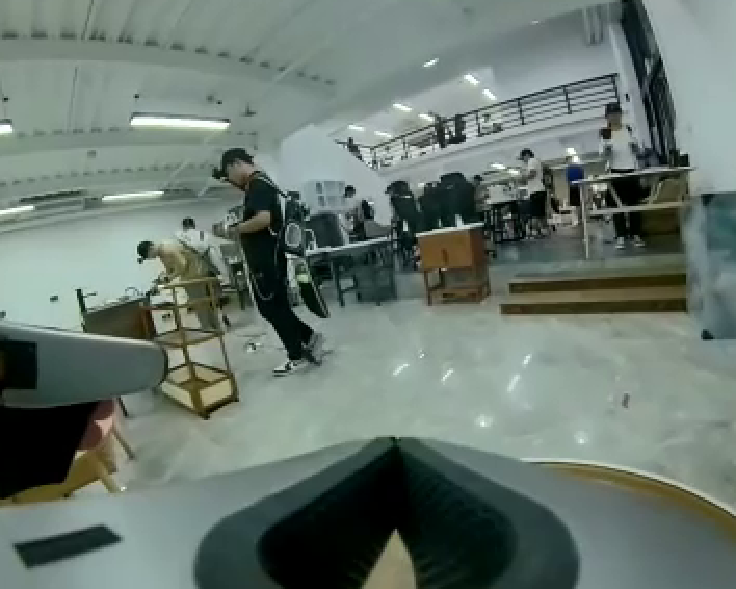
[request] Order point (260, 367) and point (211, 94) by distance to the camera: which is closest? Tell me briefly.
[reply] Point (260, 367), by the look of it.
[request] Order point (329, 431) and point (385, 342) by distance to the camera: which is closest? Tell me briefly.
[reply] Point (329, 431), by the look of it.
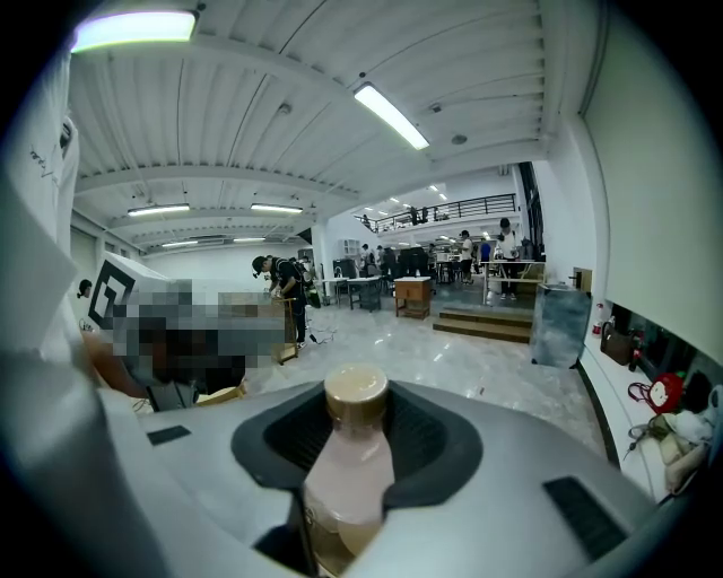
[request] Order point (508, 385) and point (233, 247) by distance to the camera: which is closest? Tell me briefly.
[reply] Point (508, 385), by the look of it.
[request] Order point (293, 163) and point (339, 200) by distance to the camera: which is closest? Tell me briefly.
[reply] Point (293, 163), by the look of it.
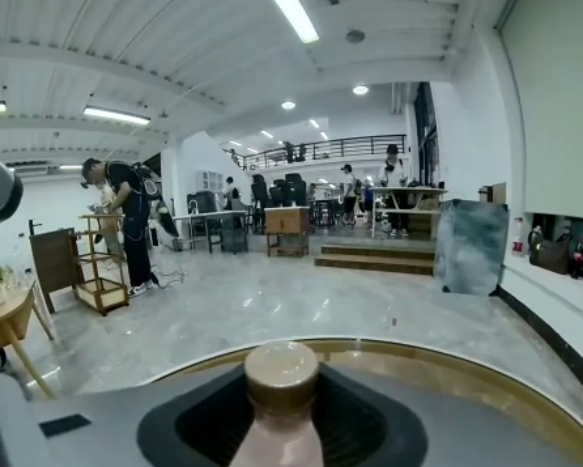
[request] Order point (175, 98) and point (213, 345) by distance to the camera: which is closest? Tell me briefly.
[reply] Point (213, 345), by the look of it.
[request] Order point (153, 102) and point (428, 272) by distance to the camera: which is closest? Tell me briefly.
[reply] Point (428, 272), by the look of it.
